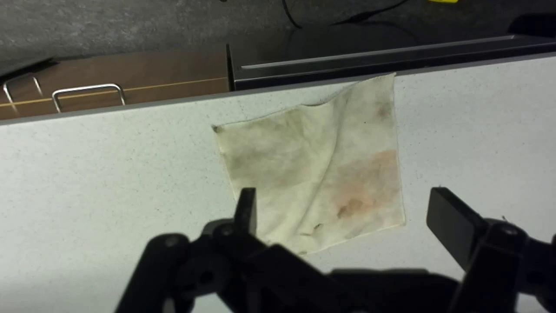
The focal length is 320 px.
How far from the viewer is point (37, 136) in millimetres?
431

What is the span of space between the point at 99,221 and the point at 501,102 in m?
0.662

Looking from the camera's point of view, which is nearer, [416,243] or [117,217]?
[117,217]

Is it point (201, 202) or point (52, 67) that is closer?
point (201, 202)

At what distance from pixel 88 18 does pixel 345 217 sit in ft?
3.904

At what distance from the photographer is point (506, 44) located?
567mm

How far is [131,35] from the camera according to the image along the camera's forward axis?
121.8 centimetres

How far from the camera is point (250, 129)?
468 millimetres

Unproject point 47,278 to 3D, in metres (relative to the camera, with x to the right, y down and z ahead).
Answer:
(-0.393, 0.207, 0.541)

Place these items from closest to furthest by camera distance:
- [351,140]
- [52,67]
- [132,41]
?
[351,140]
[52,67]
[132,41]

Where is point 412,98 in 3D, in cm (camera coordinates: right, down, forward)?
(20.1, -8.8, 48.4)

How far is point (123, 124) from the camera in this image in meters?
0.441

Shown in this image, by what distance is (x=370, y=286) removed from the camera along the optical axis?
0.090m

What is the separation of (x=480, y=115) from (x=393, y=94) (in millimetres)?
156

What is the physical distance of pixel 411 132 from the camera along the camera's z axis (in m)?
0.509

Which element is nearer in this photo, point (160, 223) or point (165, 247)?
point (165, 247)

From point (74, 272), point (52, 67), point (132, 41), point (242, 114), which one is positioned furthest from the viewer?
point (132, 41)

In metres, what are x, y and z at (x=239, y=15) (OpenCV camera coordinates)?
(-0.155, -0.551, 1.244)

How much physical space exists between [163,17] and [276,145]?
98.5 cm

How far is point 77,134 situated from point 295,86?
12.24 inches

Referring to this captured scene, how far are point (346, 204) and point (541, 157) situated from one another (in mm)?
353

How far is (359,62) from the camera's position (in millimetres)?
540

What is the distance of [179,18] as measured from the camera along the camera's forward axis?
1.217 m
